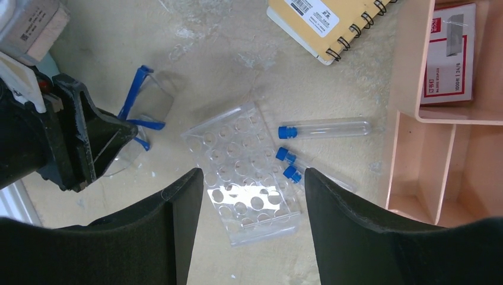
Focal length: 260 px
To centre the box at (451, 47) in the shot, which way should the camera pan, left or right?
right
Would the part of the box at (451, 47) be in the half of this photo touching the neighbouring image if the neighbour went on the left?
no
